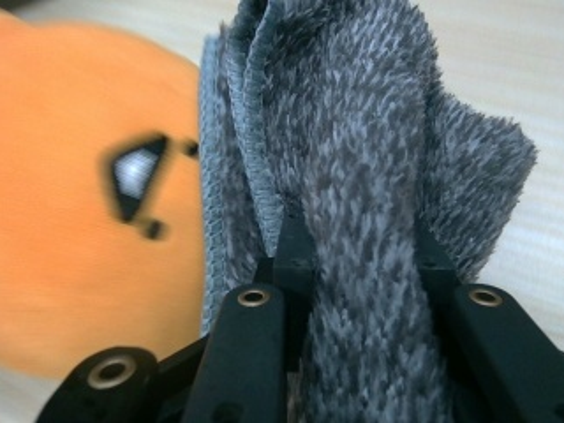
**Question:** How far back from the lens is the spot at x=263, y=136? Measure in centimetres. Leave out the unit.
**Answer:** 9.7

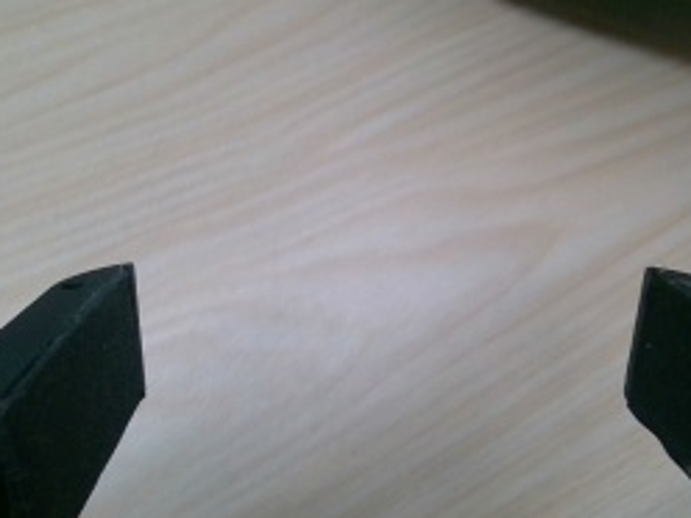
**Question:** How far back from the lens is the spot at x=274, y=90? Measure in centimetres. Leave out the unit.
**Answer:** 20.0

